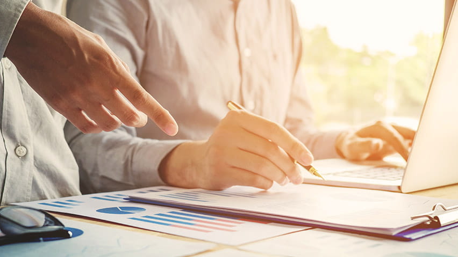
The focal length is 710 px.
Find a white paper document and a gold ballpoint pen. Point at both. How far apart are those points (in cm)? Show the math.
White paper document: at (309, 206), depth ≈ 57.9 cm
Gold ballpoint pen: at (306, 167), depth ≈ 65.7 cm
Offset across the image ≈ 3.5 cm
Depth offset = 65.7 - 57.9 = 7.8 cm
Distance = sqrt(offset across the image^2 + depth offset^2) = sqrt(3.5^2 + 7.8^2) = 8.5 cm
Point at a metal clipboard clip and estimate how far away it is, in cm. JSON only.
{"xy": [455, 213], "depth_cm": 52.4}
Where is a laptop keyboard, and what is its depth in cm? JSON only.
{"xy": [374, 173], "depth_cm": 76.4}
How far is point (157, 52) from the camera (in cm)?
91.0
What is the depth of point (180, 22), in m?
0.925
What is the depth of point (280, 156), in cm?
63.6
